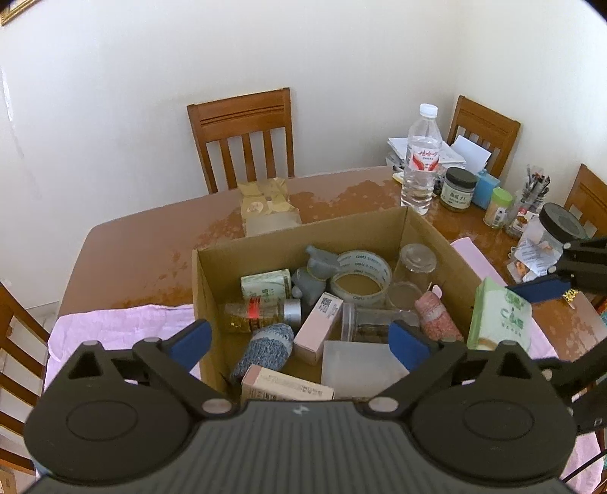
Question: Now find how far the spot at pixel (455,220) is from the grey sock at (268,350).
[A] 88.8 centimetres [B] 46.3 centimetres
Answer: B

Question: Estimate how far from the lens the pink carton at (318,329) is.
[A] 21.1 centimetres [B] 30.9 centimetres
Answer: B

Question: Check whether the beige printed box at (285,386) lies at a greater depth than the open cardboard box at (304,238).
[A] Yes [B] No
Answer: B

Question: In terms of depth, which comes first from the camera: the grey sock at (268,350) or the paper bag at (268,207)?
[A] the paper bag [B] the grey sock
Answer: B

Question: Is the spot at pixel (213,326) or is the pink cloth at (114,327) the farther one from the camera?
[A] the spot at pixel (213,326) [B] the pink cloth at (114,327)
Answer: B

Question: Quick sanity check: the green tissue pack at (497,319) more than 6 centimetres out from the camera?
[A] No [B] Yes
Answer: B

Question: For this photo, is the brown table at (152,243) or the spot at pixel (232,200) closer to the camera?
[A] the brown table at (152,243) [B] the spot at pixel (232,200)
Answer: A

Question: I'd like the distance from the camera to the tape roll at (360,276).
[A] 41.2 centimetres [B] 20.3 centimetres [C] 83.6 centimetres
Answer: A

